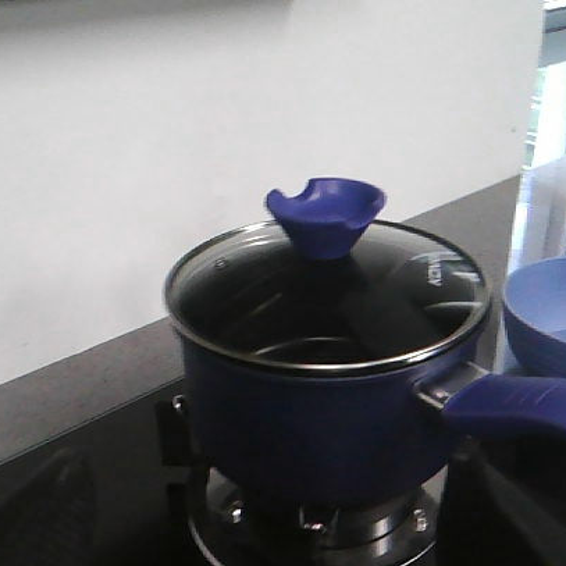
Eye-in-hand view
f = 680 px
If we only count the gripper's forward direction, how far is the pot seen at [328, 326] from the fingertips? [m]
0.190

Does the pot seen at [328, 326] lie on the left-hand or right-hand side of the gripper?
right

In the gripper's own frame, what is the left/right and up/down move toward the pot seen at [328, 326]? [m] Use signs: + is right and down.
0.029, 0.046

